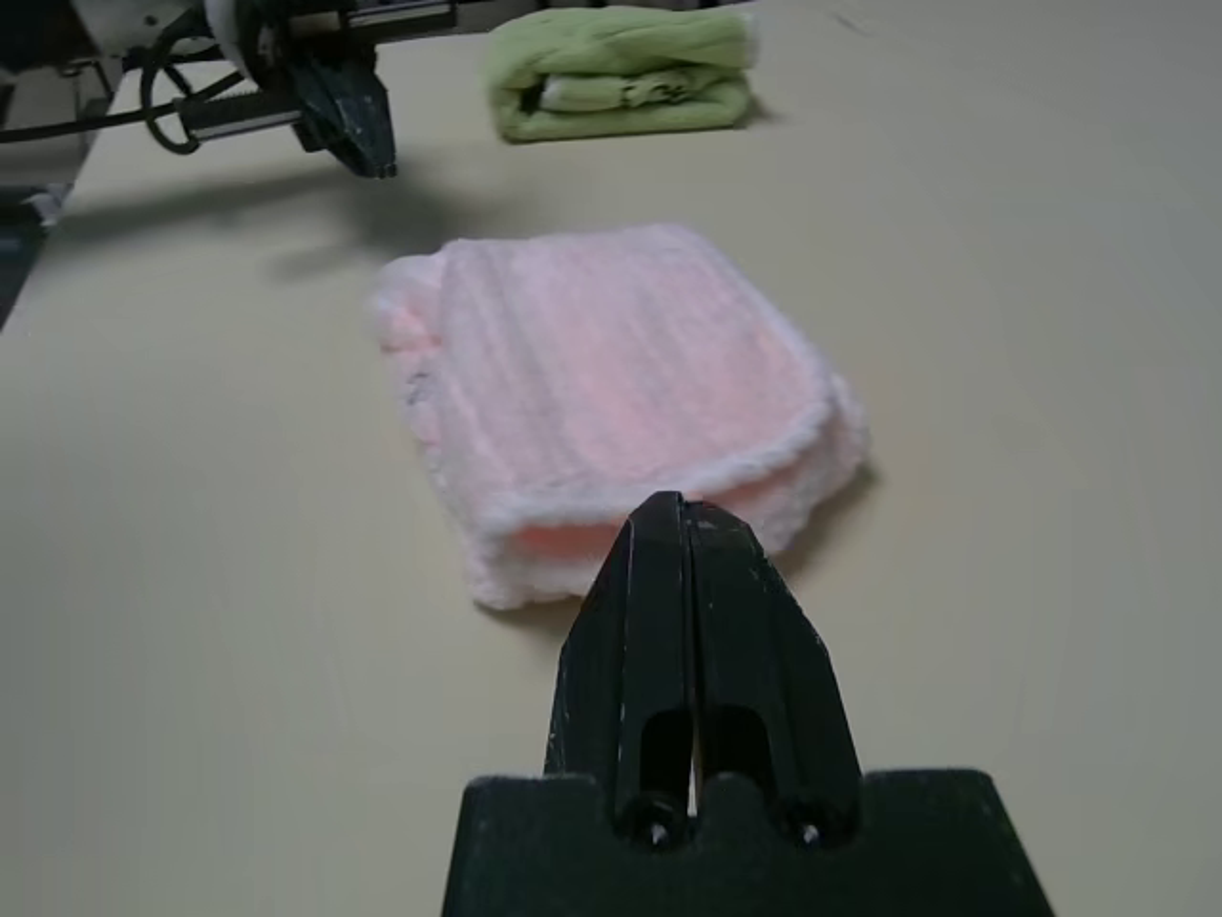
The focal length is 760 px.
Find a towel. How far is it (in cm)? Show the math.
Position in the image: (617, 67)
Opposite edges: (487, 78), (748, 65)
Apparent size = sqrt((748 - 487)^2 + (78 - 65)^2) = 261 px
Physical size ≈ 16.2 cm
Depth = focal length * physical size / apparent size = 760 * 16.2 / 261 = 47.2 cm
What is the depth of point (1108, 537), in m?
0.228
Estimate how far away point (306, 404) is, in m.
0.278
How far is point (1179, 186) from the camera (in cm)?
41.2
